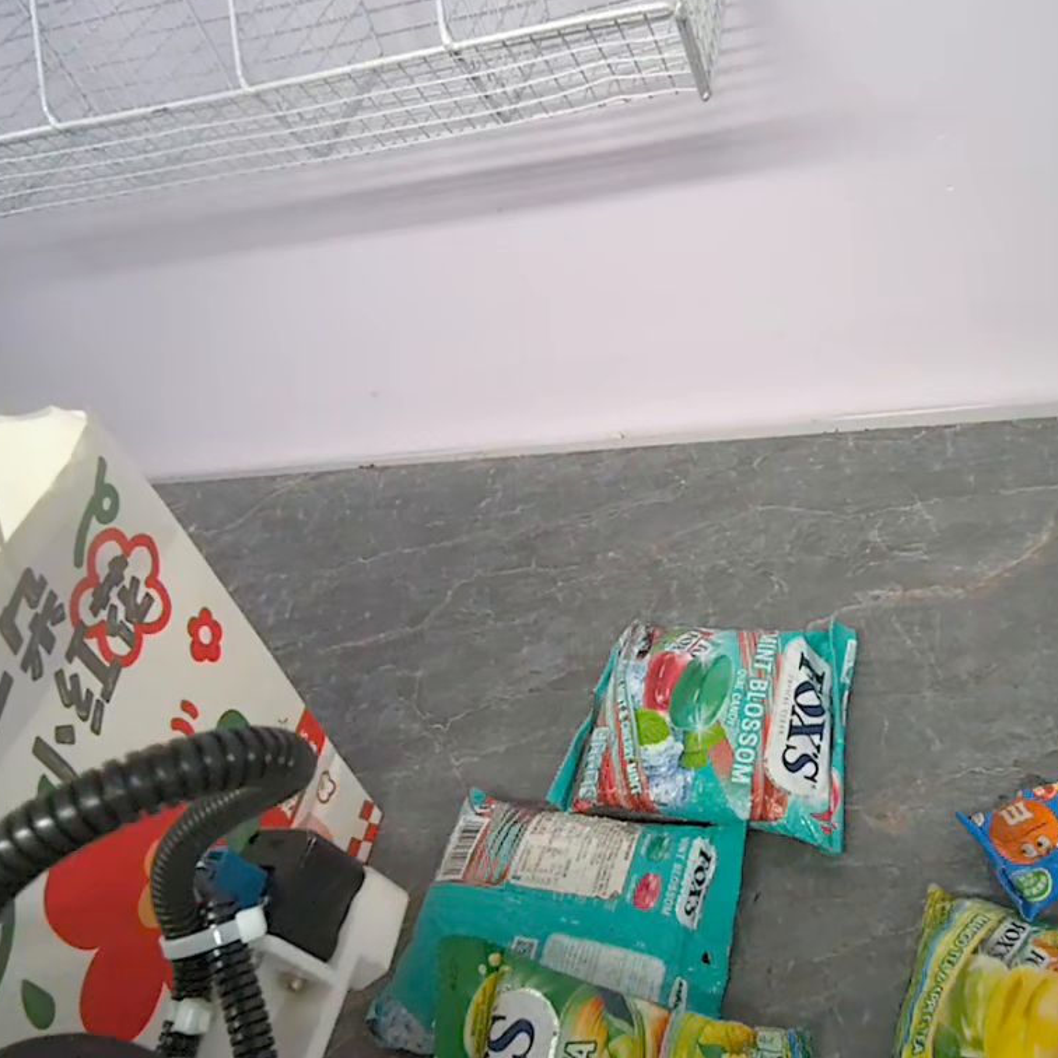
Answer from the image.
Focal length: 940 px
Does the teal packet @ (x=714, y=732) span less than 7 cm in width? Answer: no
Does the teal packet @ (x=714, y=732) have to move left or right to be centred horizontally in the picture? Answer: left
